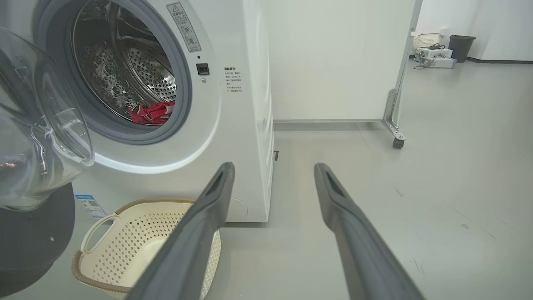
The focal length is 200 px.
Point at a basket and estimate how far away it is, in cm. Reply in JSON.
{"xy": [110, 266], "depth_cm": 48.4}
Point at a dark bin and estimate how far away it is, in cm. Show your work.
Pixel: (461, 42)
Opposite edges: (448, 46), (469, 50)
Size in the image = sqrt((469 - 448)^2 + (50 - 46)^2) = 21 px
True size ≈ 33.1 cm
Depth = focal length * true size / size in the image = 200 * 33.1 / 21 = 315.2 cm
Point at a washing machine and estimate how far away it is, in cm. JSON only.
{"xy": [145, 53], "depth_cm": 73.3}
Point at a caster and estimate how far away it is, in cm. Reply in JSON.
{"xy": [398, 142], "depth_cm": 97.0}
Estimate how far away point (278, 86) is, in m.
1.034
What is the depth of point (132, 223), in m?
0.557
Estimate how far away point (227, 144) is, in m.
0.462
